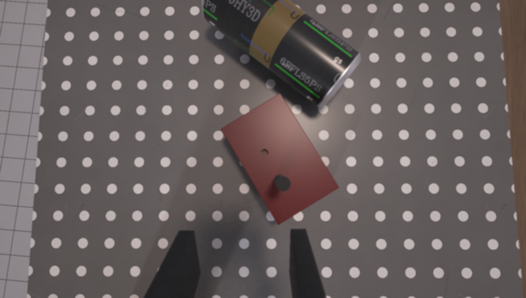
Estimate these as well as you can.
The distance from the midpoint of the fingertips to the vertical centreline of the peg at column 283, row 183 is 0.03 meters.
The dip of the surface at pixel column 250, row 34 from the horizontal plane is 50°.
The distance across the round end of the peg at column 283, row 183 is 0.01 meters.
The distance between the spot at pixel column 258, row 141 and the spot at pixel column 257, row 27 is 0.09 meters.
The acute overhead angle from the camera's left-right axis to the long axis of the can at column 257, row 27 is 39°.
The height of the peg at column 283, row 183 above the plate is 0.05 meters.
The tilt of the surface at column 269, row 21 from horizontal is 15°.
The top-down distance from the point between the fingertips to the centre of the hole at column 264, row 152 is 0.05 meters.
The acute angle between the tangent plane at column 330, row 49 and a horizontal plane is 8°.
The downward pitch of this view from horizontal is 85°.
